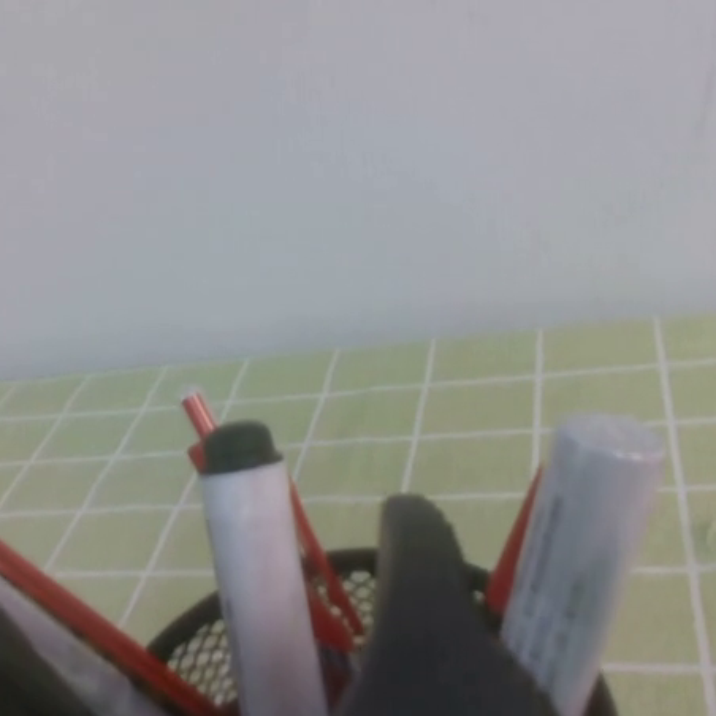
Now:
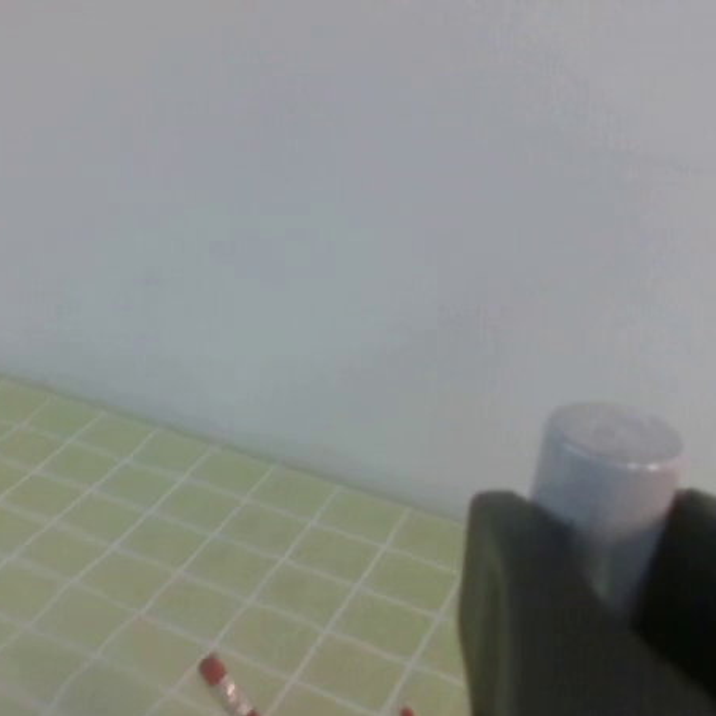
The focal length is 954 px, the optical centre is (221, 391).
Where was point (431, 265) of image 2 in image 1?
[157, 44]
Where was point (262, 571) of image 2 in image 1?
[92, 473]
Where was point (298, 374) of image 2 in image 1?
[74, 252]
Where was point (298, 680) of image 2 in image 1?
[154, 562]
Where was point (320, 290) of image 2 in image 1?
[54, 134]
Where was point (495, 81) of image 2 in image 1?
out of view
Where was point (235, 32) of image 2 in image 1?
out of view
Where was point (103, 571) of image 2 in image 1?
out of view
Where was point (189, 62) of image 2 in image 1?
out of view
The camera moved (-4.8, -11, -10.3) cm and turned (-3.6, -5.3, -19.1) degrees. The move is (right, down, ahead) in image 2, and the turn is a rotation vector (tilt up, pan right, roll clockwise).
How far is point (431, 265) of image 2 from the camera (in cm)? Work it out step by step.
Match in image 1: (157, 44)
Lens distortion: small
With the camera's turn undone = (157, 44) rotated by (3.6, 5.3, 19.1) degrees = (374, -13)
Parallax in y = -13 − 265 = -278 px
Pixels from centre = -13 − 391 = -404 px
Depth = (focal length × move down − pixels from centre × move ahead) ÷ parallax = (954 × (-11) − (-404) × (-10.3)) ÷ (-278) = (-10494 − 4161.2) ÷ (-278) = -14655.2 ÷ (-278) = 52.7 cm
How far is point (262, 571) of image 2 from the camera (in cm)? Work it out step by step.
Match in image 1: (92, 473)
Lens distortion: small
With the camera's turn undone = (92, 473) rotated by (3.6, 5.3, 19.1) degrees = (170, 382)
Parallax in y = 382 − 571 = -189 px
Pixels from centre = 382 − 391 = -9 px
Depth = (focal length × move down − pixels from centre × move ahead) ÷ parallax = (954 × (-11) − (-9) × (-10.3)) ÷ (-189) = (-10494 − 92.7) ÷ (-189) = -10586.7 ÷ (-189) = 56.0 cm
